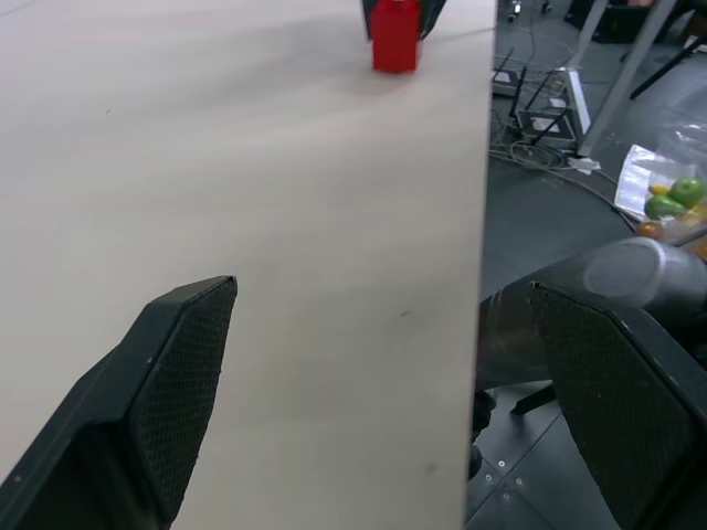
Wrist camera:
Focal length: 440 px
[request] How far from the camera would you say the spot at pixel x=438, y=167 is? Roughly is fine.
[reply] 22 cm
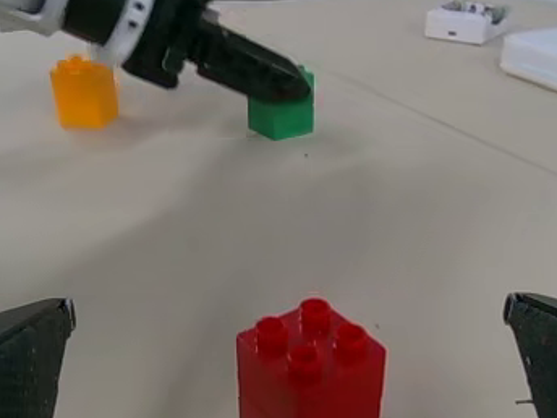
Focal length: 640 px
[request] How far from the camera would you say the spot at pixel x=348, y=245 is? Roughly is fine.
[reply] 29 cm
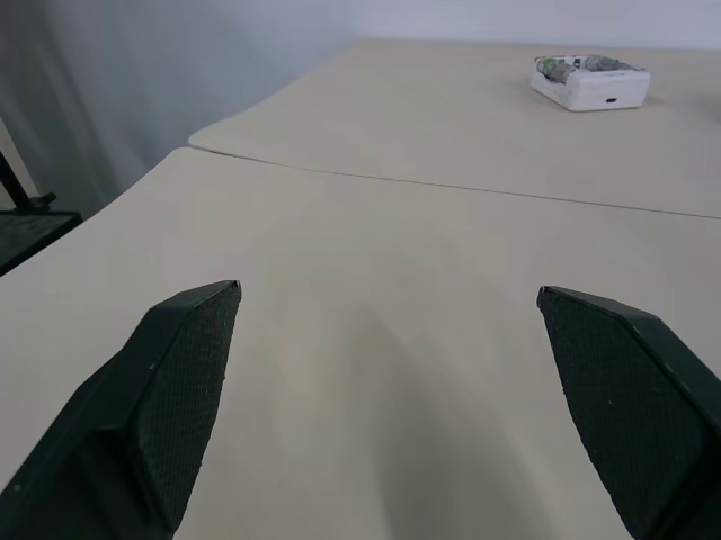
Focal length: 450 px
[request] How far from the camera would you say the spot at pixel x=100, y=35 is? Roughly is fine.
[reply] 82 cm
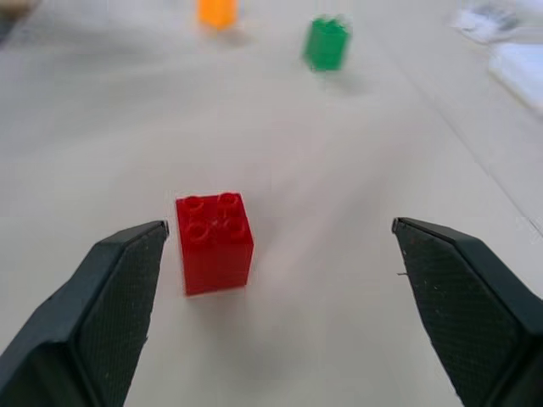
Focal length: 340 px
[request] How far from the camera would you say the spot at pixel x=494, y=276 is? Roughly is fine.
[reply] 7 cm
